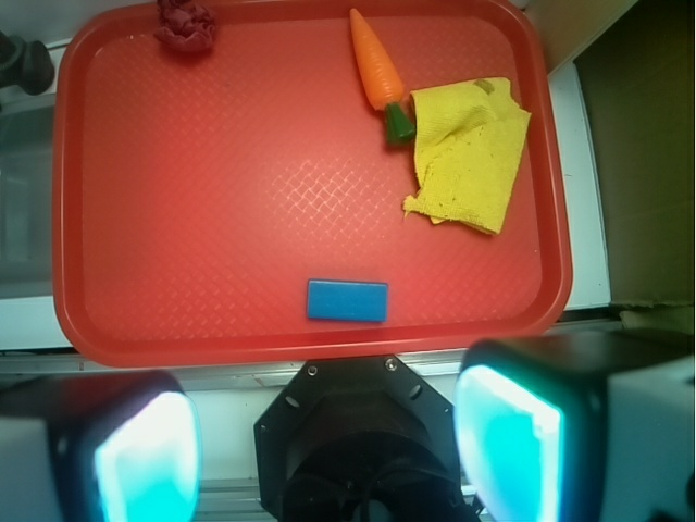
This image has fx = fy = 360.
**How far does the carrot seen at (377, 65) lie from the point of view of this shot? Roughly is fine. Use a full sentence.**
The distance from the camera to the carrot seen at (377, 65) is 28 centimetres.

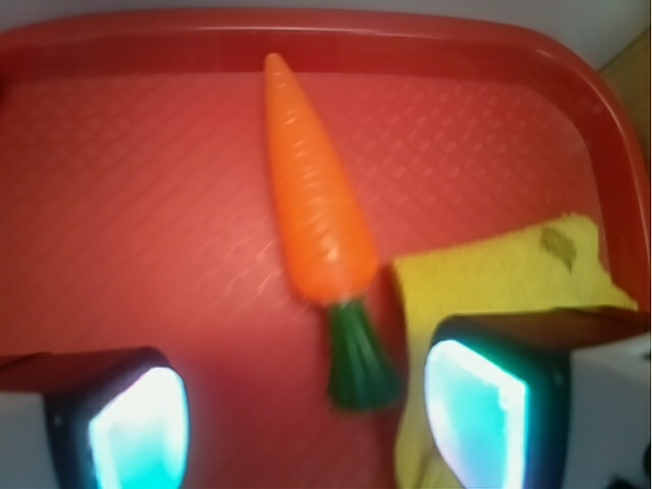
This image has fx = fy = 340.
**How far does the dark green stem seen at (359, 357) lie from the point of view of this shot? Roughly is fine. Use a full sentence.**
The distance from the camera to the dark green stem seen at (359, 357) is 10 centimetres.

